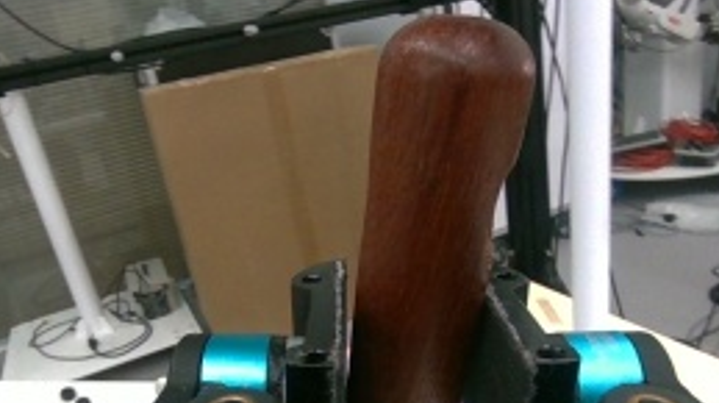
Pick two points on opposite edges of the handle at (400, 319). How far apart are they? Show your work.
True size ≈ 2.0 cm
Edge pixels: (352, 314), (476, 327)
Size in the image = √((476 - 352)² + (327 - 314)²) = 125 px
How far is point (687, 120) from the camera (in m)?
2.79
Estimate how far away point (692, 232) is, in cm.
239.5
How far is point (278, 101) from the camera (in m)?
1.93
